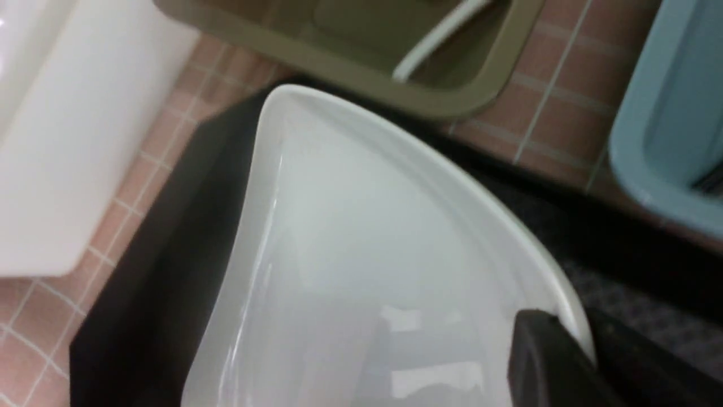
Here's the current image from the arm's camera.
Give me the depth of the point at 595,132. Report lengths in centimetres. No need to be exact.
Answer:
33 cm
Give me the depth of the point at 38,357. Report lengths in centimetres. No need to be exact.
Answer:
38 cm
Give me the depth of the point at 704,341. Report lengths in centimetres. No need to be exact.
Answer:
28 cm
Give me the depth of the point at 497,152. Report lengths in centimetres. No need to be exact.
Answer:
34 cm
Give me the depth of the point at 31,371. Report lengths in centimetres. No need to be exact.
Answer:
38 cm
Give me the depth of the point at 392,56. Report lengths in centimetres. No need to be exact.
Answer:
38 cm
